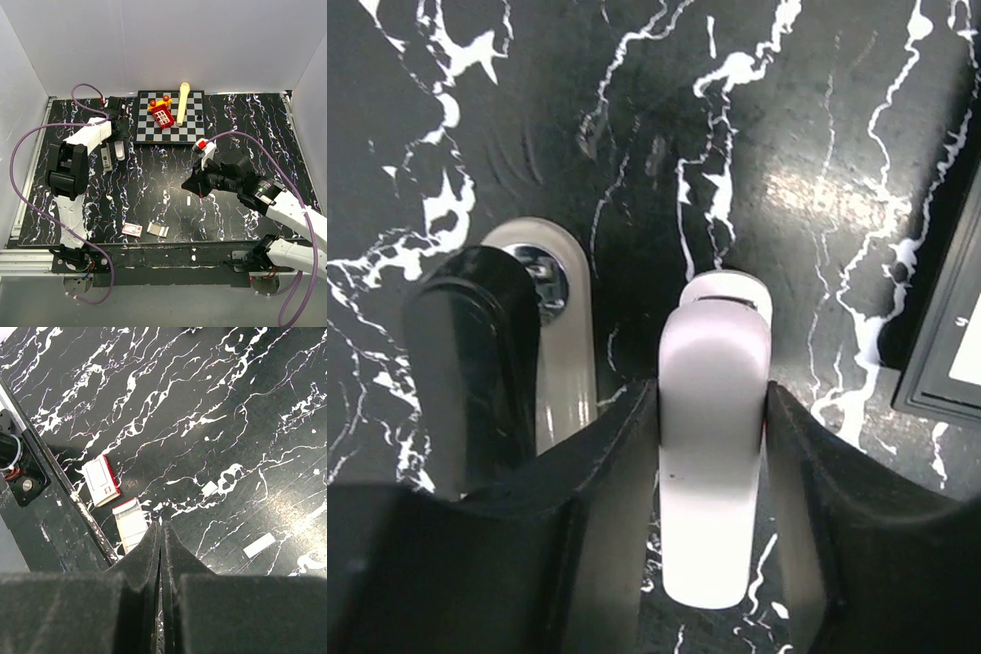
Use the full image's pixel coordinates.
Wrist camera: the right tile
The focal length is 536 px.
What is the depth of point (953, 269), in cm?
16.3
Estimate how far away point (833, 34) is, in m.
0.163
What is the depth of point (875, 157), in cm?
17.3
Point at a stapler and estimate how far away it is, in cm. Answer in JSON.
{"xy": [715, 334], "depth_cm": 12.8}
